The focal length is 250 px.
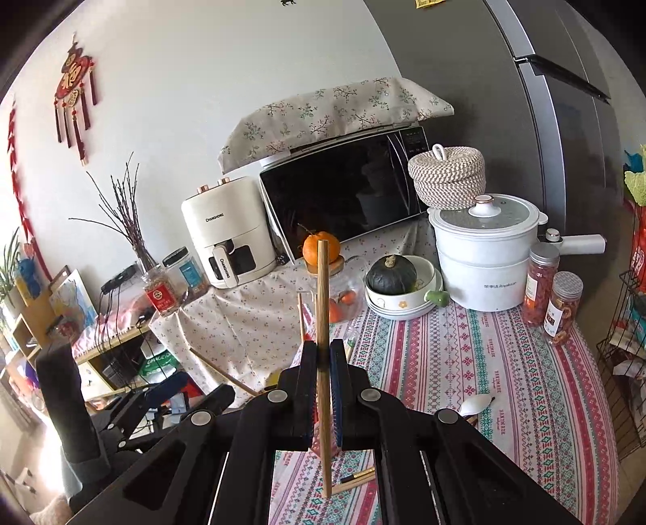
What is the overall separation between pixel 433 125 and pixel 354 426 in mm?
753

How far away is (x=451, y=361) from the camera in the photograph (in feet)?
1.197

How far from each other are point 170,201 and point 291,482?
0.934m

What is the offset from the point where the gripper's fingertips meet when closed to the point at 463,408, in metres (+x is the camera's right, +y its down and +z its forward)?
(0.194, 0.138, 0.149)

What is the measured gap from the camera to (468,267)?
1.254ft

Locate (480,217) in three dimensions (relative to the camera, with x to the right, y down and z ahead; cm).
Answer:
(28.2, -12.1, 37.6)

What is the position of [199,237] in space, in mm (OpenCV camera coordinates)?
(-348, -130, 620)

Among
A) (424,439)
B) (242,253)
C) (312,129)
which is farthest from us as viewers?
(242,253)

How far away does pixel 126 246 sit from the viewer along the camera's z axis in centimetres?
80.6

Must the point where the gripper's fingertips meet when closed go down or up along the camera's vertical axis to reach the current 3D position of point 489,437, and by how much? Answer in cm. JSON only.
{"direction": "down", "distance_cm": 16.8}

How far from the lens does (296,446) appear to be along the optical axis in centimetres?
6.5

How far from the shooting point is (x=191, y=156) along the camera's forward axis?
0.717 meters

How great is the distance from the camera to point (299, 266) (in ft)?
2.252

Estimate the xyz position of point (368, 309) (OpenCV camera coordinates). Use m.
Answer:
(0.101, 0.057, 0.561)

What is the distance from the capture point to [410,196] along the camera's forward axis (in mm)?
615

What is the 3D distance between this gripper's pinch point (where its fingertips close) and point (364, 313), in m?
0.431

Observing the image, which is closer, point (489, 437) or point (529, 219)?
point (489, 437)

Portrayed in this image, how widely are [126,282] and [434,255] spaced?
1.213 meters

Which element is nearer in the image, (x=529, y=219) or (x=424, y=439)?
(x=424, y=439)

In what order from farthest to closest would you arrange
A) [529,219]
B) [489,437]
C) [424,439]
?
[529,219], [489,437], [424,439]

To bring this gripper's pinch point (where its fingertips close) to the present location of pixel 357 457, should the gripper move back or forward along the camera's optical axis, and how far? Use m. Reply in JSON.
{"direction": "forward", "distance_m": 0.154}

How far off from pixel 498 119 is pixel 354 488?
81.5 centimetres

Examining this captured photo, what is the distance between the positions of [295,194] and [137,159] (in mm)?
708

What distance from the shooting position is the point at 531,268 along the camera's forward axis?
0.305m

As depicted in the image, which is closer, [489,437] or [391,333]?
[489,437]

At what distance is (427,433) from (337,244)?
0.478 meters

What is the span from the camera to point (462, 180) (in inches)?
14.81
